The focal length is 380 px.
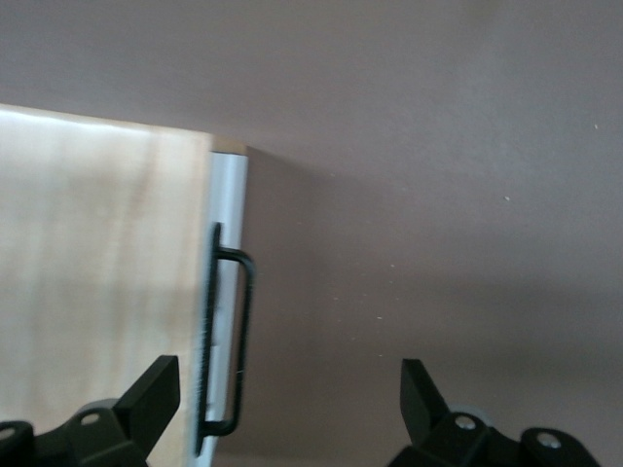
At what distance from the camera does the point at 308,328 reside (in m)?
0.482

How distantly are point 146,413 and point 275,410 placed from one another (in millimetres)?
415

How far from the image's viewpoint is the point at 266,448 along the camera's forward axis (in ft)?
1.676

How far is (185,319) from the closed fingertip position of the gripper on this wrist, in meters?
0.116

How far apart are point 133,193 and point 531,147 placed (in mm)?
445

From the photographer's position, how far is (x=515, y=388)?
1.698ft

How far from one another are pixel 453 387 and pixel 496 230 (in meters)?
0.221

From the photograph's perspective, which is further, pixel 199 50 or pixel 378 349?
pixel 378 349

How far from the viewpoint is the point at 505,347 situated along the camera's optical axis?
50.5cm

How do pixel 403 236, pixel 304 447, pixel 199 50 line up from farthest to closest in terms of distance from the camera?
pixel 304 447
pixel 403 236
pixel 199 50

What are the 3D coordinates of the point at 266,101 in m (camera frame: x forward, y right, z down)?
(0.426, -0.055, -0.154)

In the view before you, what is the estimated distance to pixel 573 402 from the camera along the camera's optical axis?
0.527m

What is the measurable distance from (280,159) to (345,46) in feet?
0.475

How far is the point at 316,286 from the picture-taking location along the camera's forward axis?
18.59 inches

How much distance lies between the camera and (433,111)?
0.441m

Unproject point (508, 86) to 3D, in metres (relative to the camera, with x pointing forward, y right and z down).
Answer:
(0.441, 0.229, -0.179)

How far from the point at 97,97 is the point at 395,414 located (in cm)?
53.9

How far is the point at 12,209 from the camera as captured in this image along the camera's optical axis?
22.9cm

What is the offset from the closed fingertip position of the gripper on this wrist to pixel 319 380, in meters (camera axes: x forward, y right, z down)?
(0.332, 0.017, 0.127)

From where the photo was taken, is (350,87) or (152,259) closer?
(152,259)

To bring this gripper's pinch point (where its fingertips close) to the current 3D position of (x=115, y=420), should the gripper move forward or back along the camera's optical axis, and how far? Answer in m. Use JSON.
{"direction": "back", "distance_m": 0.058}

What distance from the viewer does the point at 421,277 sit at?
1.569ft

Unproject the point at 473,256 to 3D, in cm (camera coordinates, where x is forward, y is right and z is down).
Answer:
(47.8, 20.2, 2.4)

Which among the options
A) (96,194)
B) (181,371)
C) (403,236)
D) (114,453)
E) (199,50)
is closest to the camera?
(114,453)

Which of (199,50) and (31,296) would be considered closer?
(31,296)

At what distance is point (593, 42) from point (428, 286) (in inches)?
13.56

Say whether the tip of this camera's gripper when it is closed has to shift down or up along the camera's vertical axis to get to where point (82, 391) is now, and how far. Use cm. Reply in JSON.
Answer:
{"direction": "down", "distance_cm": 4.3}
